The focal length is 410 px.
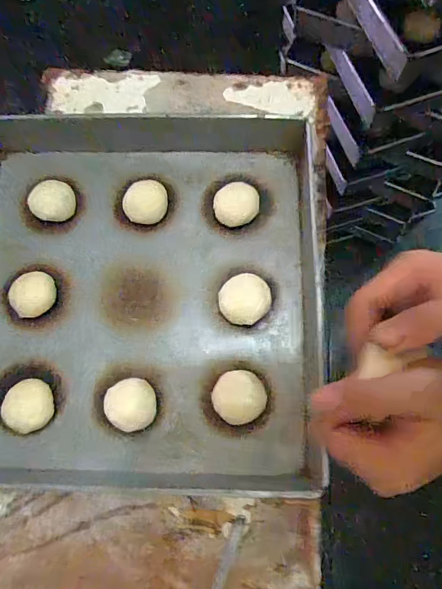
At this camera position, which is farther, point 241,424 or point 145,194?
point 145,194

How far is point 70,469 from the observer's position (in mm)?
445

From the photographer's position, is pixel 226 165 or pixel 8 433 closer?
pixel 8 433

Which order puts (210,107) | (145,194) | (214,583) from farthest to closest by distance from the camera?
(210,107)
(145,194)
(214,583)

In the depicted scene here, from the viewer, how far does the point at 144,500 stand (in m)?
0.438

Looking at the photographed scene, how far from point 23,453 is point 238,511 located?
0.239 meters

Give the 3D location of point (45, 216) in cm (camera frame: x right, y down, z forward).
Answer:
(-21.6, -9.6, 50.7)

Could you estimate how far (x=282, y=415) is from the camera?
433mm

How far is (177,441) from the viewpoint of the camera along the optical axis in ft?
1.471

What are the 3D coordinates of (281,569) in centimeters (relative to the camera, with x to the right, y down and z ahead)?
(6.1, 27.8, 41.6)

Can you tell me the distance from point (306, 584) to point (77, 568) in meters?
0.234

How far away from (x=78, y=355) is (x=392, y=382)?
35.1 centimetres

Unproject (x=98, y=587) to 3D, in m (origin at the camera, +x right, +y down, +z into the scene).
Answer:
(-0.125, 0.298, 0.419)

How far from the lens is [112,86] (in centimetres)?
57.7

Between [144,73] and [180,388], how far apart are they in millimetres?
430

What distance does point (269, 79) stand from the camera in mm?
559

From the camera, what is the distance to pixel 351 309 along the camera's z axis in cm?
29.2

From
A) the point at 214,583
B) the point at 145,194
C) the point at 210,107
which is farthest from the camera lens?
the point at 210,107

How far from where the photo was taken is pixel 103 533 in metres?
0.433

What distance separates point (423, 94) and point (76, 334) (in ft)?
2.183

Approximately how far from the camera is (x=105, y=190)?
0.531m

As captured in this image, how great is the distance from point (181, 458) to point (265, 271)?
231mm

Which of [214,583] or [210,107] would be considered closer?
[214,583]
